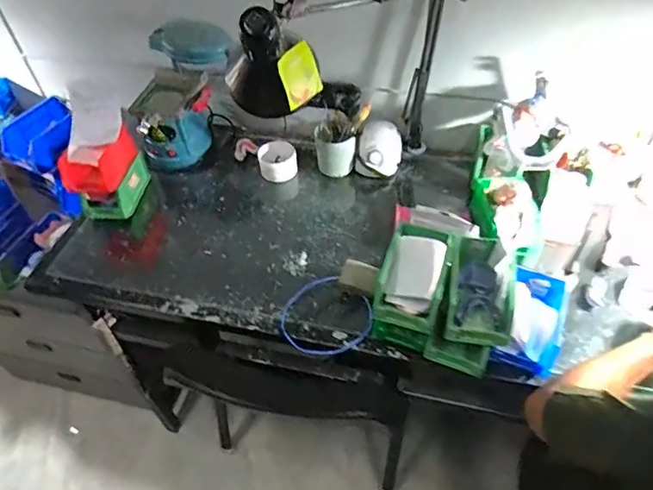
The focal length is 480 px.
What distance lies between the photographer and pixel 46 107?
1.30 metres

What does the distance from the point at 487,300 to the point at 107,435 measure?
122.3 cm

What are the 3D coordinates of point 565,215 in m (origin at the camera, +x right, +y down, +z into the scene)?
(0.518, -0.064, 1.042)

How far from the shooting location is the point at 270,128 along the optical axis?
4.177ft

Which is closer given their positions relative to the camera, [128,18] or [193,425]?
[128,18]

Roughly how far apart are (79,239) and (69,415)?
0.72m

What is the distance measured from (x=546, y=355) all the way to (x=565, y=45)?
651 millimetres

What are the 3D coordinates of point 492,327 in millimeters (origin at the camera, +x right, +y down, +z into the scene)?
(269, 133, 780)

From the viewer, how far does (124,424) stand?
4.770 ft

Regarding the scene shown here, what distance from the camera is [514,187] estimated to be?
0.95 metres

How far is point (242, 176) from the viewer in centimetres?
120.0

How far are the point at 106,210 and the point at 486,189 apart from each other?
2.748 ft

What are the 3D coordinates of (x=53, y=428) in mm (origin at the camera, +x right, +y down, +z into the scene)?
(-835, 561, 1473)

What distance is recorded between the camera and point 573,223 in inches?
40.67

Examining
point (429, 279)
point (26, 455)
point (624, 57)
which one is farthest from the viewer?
point (26, 455)

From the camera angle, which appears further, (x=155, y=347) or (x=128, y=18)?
(x=128, y=18)

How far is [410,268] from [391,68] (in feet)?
1.81

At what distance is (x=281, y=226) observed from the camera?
1.08 metres

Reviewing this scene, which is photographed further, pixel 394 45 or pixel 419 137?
pixel 419 137

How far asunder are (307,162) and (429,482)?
0.94 meters

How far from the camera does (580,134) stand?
41.60 inches

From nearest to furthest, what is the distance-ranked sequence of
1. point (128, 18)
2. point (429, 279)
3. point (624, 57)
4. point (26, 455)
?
point (429, 279) < point (624, 57) < point (128, 18) < point (26, 455)

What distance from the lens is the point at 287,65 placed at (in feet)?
2.49
